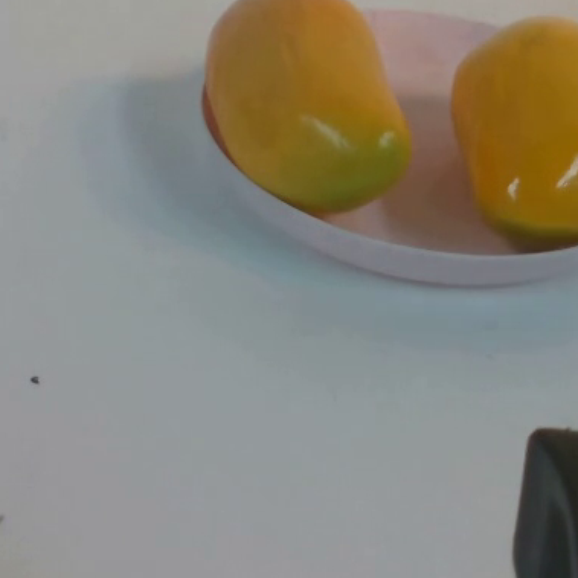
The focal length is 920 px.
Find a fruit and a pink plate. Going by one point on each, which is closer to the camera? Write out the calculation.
Fruit: at (302, 101), depth ≈ 31.1 cm
Pink plate: at (424, 231), depth ≈ 34.8 cm
Comparison: 31.1 < 34.8
Closer: fruit
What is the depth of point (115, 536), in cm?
24.3
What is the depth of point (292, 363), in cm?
29.5
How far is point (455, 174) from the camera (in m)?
0.378
